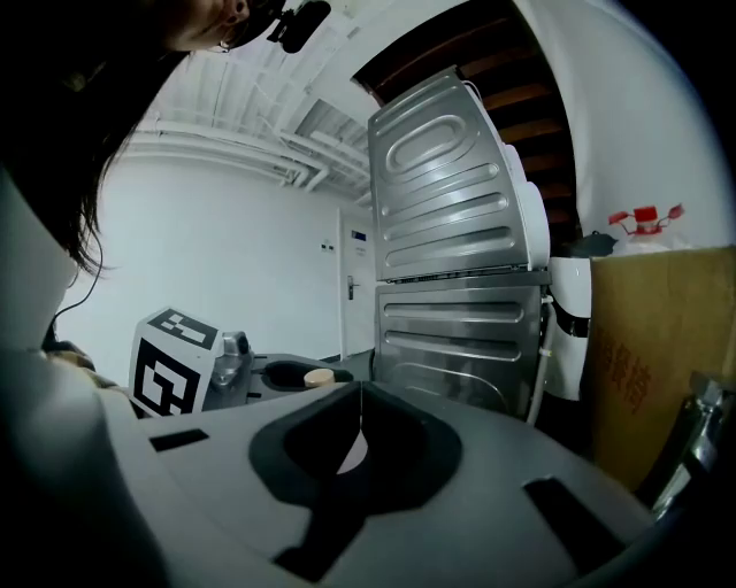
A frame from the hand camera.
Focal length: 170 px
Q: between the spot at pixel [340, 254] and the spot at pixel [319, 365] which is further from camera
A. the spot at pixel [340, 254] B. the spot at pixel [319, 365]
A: A.
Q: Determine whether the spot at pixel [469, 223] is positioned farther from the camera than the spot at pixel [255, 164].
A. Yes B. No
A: B.
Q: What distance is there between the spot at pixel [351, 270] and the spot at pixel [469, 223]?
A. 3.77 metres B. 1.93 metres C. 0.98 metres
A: B.
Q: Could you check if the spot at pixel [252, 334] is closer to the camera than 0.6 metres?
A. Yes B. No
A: B.
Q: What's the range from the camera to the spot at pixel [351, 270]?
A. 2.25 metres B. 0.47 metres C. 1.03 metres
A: A.
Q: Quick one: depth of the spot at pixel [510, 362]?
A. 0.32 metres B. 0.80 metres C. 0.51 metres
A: A.
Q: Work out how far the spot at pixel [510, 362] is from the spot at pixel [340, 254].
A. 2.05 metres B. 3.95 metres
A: A.
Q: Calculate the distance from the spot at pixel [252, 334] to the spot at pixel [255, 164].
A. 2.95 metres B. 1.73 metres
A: B.
